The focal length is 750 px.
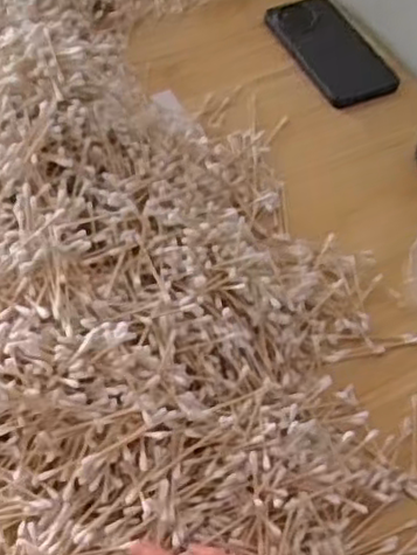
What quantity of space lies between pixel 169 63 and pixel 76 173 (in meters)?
0.235

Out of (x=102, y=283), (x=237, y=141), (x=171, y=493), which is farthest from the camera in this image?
(x=237, y=141)

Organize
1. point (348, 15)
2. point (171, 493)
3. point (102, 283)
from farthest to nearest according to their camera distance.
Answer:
point (348, 15) > point (102, 283) > point (171, 493)

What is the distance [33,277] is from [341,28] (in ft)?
1.451

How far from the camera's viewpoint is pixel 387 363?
58.4 centimetres

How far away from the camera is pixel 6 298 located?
1.707ft

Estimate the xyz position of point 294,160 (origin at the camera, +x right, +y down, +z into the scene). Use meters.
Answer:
(0.078, -0.104, 0.726)

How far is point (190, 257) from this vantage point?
1.812ft

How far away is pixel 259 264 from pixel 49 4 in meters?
0.370

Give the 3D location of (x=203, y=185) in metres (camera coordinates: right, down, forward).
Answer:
(-0.005, -0.074, 0.646)

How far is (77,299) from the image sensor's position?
52.1cm

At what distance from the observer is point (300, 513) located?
0.480 meters

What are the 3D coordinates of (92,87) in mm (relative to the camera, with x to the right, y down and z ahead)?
(-97, -155, 652)

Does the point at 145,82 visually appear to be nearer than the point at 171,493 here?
No

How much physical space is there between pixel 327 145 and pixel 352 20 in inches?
6.14

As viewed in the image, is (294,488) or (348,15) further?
(348,15)

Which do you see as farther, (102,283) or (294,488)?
(102,283)

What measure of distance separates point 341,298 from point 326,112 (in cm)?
22.5

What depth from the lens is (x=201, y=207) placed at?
60.6cm

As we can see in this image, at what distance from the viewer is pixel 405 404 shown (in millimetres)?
558

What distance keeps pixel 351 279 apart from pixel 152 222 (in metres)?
0.166

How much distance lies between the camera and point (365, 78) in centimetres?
76.5

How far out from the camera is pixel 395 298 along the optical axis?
2.013 ft
